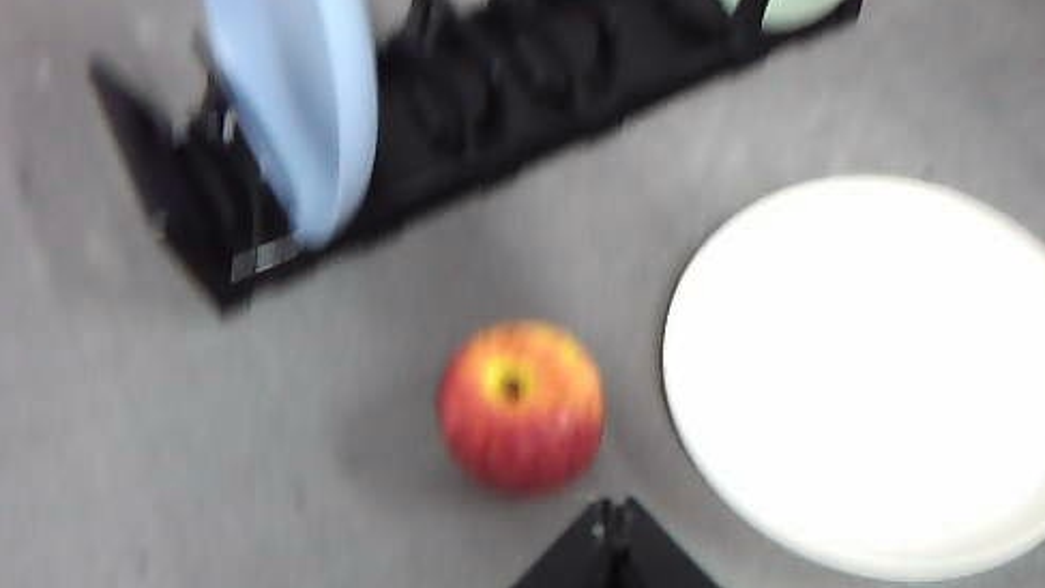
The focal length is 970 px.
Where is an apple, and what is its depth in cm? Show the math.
Pixel: (522, 406)
Opposite edges: (520, 322), (520, 494)
Size in the image = 494 - 322 = 172 px
Real size ≈ 7.5 cm
Depth = focal length × real size / size in the image = 970 × 7.5 / 172 = 42.3 cm
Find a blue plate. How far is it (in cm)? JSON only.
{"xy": [288, 22], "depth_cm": 50.0}
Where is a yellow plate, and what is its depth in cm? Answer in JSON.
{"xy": [889, 372], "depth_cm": 46.8}
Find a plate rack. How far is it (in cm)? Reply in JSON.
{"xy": [492, 76], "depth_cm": 49.2}
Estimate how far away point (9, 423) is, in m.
0.48
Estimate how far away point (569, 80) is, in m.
0.54
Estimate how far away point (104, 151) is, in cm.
56.1
